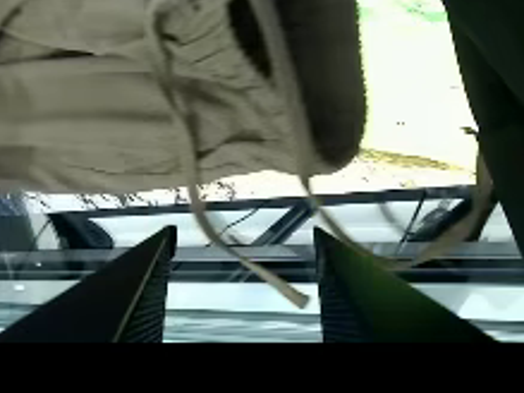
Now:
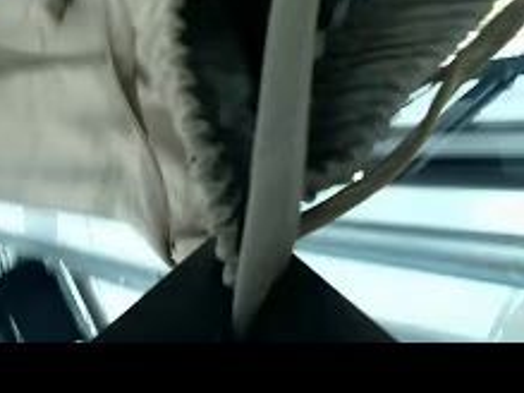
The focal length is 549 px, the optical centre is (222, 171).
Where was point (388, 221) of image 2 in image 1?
[224, 311]
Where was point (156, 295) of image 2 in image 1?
on the gripper
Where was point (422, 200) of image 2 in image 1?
[247, 294]
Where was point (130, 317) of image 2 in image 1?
on the gripper
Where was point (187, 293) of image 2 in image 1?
on the gripper
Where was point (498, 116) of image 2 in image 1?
[294, 236]
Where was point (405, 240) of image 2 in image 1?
[236, 325]
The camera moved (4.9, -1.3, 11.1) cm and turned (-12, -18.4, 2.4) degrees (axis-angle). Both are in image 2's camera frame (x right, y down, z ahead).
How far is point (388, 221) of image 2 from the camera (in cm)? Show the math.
Match in image 1: (224, 311)
Lens distortion: small
Without the rotation = (224, 311) rotated by (12, 18.4, -2.4) degrees = (408, 193)
Disparity in y = 193 - 221 = -28 px
Pixels from centre = 193 - 171 = 22 px
Depth = (focal length * move down - pixels from centre * move ahead) / disparity = (549 * (-1.3) - 22 * 11.1) / (-28) = (-713.7 - 244.2) / (-28) = -957.9 / (-28) = 34.2 cm
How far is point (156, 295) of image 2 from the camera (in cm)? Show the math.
Match in image 1: it moves with the camera, so can't triangulate
Depth by eye ~ 11.9 cm
